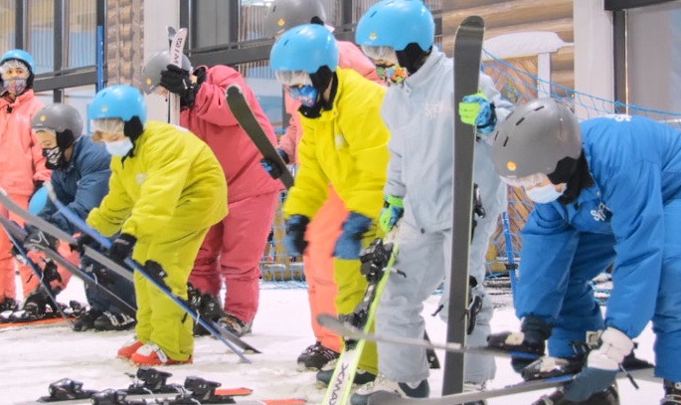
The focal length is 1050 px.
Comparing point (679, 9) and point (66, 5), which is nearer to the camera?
point (679, 9)

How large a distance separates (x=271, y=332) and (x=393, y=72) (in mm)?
2490

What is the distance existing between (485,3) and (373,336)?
6.23m

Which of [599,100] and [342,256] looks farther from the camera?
[599,100]

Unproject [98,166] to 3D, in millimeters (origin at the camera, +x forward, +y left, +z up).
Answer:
(5899, 1374, 202)

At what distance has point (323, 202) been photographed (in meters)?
4.33

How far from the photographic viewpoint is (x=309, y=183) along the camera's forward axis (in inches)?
168

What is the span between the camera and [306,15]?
5.22m

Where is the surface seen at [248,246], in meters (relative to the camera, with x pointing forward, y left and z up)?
(5.77, 0.51, -0.24)

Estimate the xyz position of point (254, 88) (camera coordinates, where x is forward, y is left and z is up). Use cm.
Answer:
(1118, 92, 122)

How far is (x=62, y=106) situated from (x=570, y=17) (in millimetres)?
4163

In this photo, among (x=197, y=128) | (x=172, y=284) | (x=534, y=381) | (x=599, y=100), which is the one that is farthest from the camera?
(x=599, y=100)

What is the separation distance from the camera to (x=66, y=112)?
5.84 meters

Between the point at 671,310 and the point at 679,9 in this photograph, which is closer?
the point at 671,310

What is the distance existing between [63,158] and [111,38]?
6.51m

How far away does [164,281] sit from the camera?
4727 mm

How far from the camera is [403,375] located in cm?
355

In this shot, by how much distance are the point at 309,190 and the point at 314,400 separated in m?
0.86

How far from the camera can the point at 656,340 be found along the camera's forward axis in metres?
3.35

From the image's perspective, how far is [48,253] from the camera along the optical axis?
213 inches

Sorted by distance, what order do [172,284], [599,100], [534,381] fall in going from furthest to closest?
[599,100] → [172,284] → [534,381]

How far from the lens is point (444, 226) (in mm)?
3549

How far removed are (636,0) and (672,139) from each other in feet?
16.5
